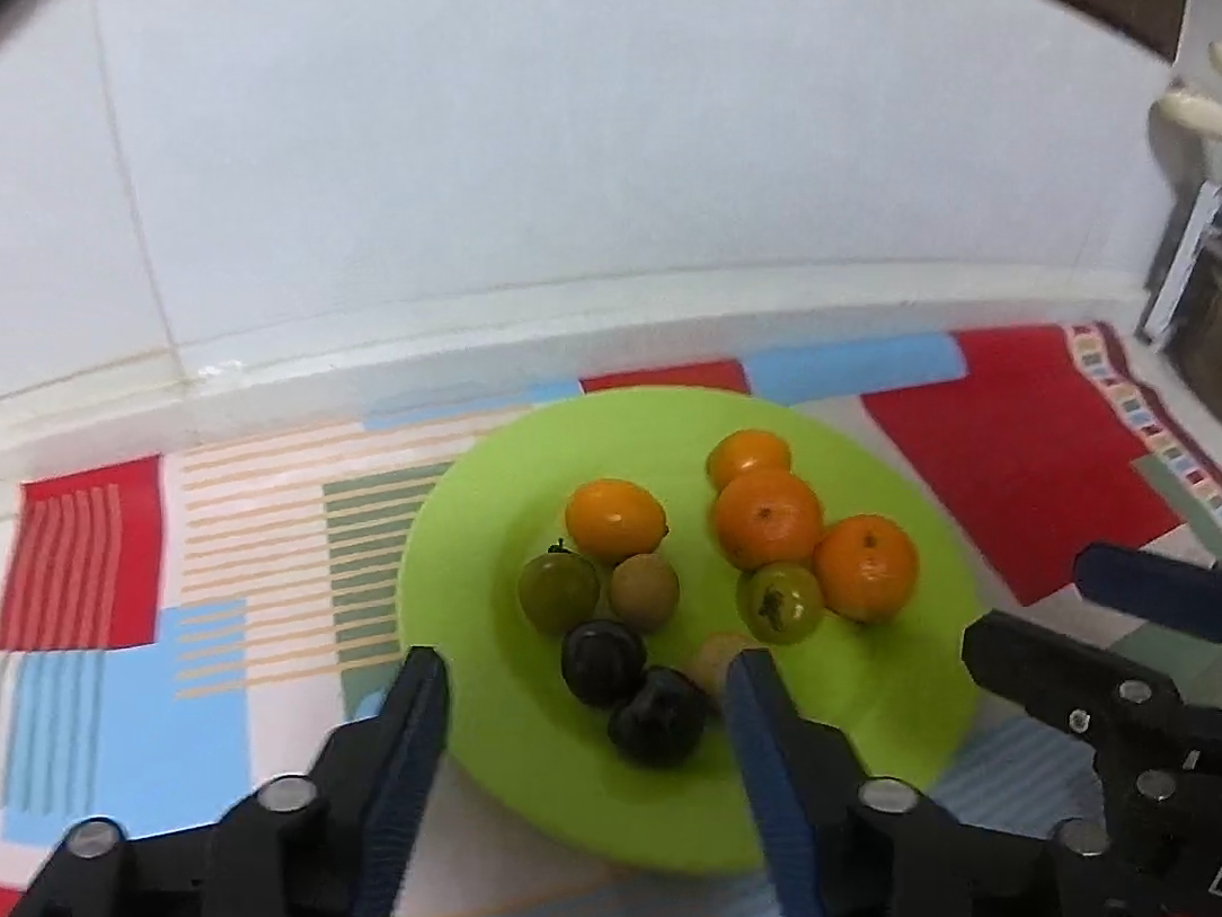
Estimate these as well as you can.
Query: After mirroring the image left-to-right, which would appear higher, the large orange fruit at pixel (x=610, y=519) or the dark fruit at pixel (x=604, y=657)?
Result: the large orange fruit
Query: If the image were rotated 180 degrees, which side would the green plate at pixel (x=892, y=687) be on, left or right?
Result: left
